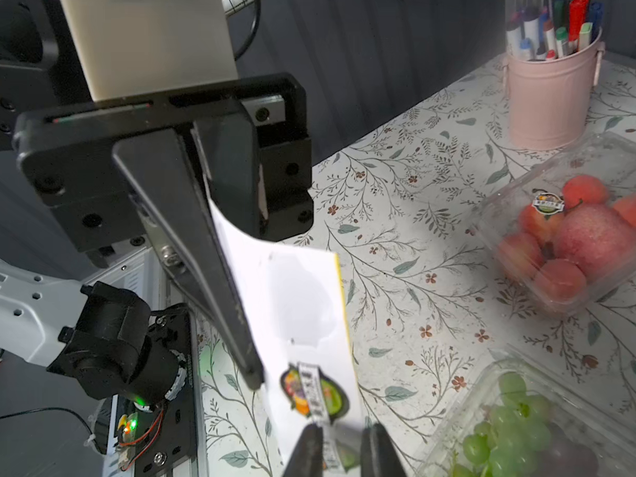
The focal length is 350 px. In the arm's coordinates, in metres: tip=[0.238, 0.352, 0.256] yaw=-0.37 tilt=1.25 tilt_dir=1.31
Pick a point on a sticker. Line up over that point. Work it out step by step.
Sticker: at (548, 204)
Going straight down, the gripper lands at: (349, 444)
Offset right in the picture ≈ 0.145 m
Offset up in the picture ≈ 0.227 m
Picture right, in the arm's axes = (cos(yaw), sin(yaw)) = (cos(-0.37), sin(-0.37)) = (0.932, -0.362)
Picture up, in the arm's axes = (-sin(yaw), cos(yaw)) = (0.362, 0.932)
Move = offset right × picture right + offset up × picture up = 0.145 × (0.932, -0.362) + 0.227 × (0.362, 0.932) = (0.217, 0.159) m
Goal = tip + move = (0.238, 0.352) + (0.217, 0.159) = (0.455, 0.511) m
Length of the move = √(0.217² + 0.159²) = 0.269 m
Already lined up (within 0.02 m)? 0.269 ≥ 0.02, so no
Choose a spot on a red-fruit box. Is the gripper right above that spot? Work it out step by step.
Red-fruit box: at (573, 228)
Going straight down, the gripper lands at: (349, 444)
Offset right in the picture ≈ 0.159 m
Offset up in the picture ≈ 0.205 m
Picture right, in the arm's axes = (cos(yaw), sin(yaw)) = (cos(-0.37), sin(-0.37)) = (0.932, -0.362)
Picture up, in the arm's axes = (-sin(yaw), cos(yaw)) = (0.362, 0.932)
Move = offset right × picture right + offset up × picture up = 0.159 × (0.932, -0.362) + 0.205 × (0.362, 0.932) = (0.222, 0.134) m
Goal = tip + move = (0.238, 0.352) + (0.222, 0.134) = (0.460, 0.486) m
Length of the move = √(0.222² + 0.134²) = 0.259 m
Lined up (within 0.02 m)? 0.259 ≥ 0.02, so no
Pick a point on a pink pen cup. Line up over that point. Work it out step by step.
Pink pen cup: at (548, 86)
Going straight down, the gripper lands at: (349, 444)
Offset right in the picture ≈ 0.198 m
Offset up in the picture ≈ 0.377 m
Picture right, in the arm's axes = (cos(yaw), sin(yaw)) = (cos(-0.37), sin(-0.37)) = (0.932, -0.362)
Picture up, in the arm's axes = (-sin(yaw), cos(yaw)) = (0.362, 0.932)
Move = offset right × picture right + offset up × picture up = 0.198 × (0.932, -0.362) + 0.377 × (0.362, 0.932) = (0.321, 0.280) m
Goal = tip + move = (0.238, 0.352) + (0.321, 0.280) = (0.559, 0.632) m
Length of the move = √(0.321² + 0.280²) = 0.426 m
Already lined up (within 0.02 m)? 0.426 ≥ 0.02, so no
